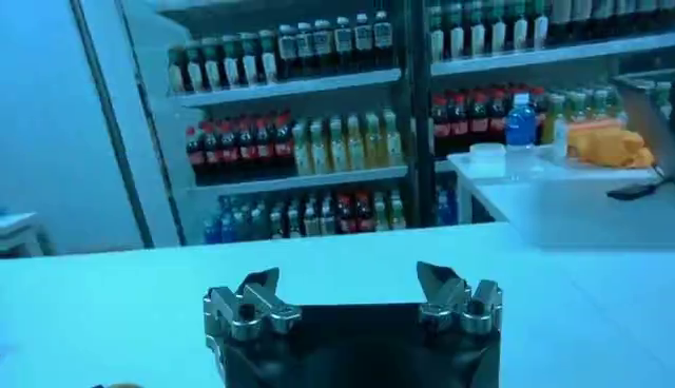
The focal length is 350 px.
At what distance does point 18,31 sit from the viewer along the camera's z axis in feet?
5.980

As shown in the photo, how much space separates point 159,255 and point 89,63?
1.760 m

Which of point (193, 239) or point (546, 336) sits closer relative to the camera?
point (546, 336)

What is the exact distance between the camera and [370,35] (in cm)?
126.5

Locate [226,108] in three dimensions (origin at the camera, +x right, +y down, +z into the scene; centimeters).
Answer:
(-53.4, -42.9, 161.2)

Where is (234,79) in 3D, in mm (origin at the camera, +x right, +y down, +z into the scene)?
(-406, -459, 1320)

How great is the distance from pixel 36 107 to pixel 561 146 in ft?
8.393

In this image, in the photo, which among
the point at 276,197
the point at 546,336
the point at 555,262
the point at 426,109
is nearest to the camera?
the point at 546,336

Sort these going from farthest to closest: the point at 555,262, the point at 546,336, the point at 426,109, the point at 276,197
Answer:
the point at 276,197 → the point at 426,109 → the point at 555,262 → the point at 546,336

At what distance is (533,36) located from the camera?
1.240 m

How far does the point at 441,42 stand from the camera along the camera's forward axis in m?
1.259

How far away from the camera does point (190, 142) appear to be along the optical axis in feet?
4.584

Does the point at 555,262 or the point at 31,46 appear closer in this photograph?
the point at 555,262

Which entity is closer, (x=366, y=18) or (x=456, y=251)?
(x=456, y=251)

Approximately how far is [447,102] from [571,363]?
1.132 m

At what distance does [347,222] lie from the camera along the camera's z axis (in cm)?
140.5

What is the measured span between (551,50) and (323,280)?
47.96 inches

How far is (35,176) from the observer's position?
2080 mm

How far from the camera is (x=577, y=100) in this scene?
126.2 cm

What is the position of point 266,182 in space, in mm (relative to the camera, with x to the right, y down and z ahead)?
(-292, -69, 1356)

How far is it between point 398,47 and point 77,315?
3.846 ft

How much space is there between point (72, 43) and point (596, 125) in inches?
93.82

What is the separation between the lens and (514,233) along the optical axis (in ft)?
1.948
